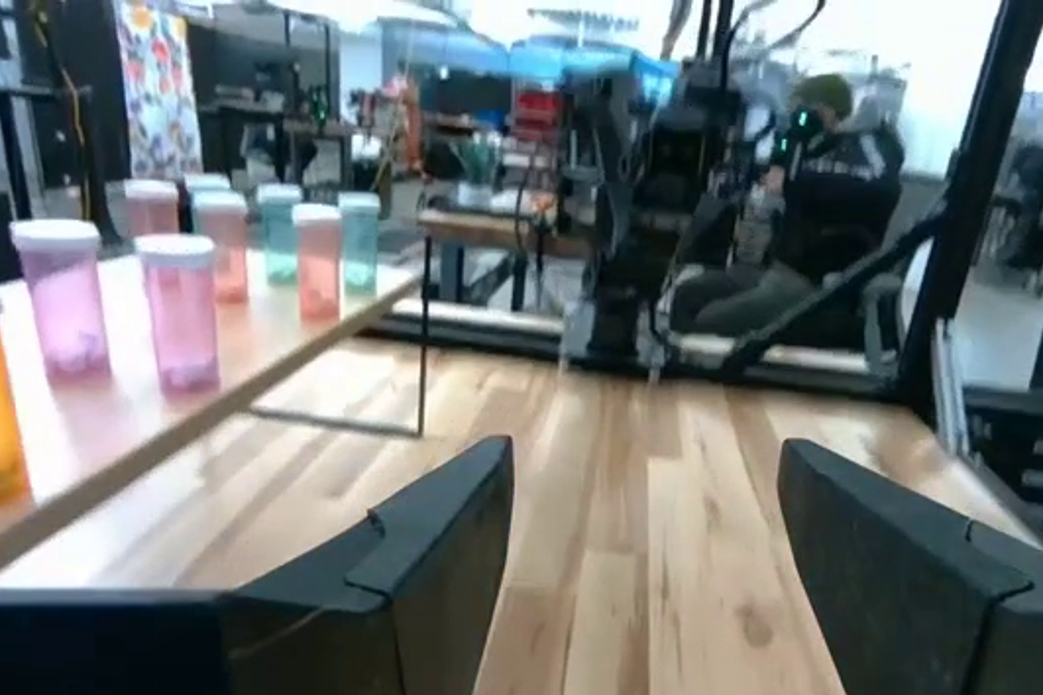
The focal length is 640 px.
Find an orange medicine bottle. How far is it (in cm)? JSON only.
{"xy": [0, 434], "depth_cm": 17.9}
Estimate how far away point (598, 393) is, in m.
0.689
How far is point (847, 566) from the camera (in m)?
0.084
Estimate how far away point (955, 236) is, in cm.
67.9
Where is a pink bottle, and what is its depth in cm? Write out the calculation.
Position in the image: (57, 244)
Edges: (54, 220), (66, 378)
Size in pixels = sqrt((66 - 54)^2 + (378 - 220)^2) = 158 px
Physical size: about 6.2 cm
Distance from the camera = focal length * physical size / size in pixels = 640 * 6.2 / 158 = 25.1 cm
